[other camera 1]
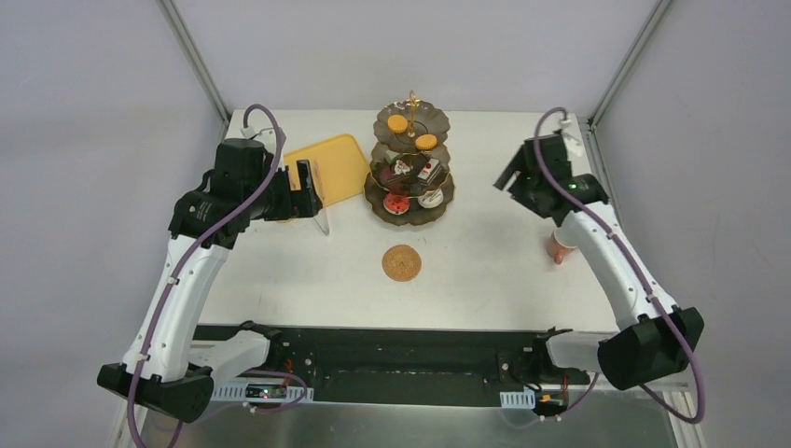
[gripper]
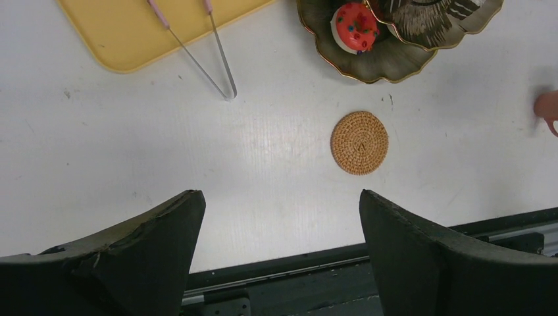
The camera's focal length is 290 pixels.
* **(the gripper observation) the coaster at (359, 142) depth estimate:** 44.6 cm.
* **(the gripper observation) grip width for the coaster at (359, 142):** 9.8 cm.
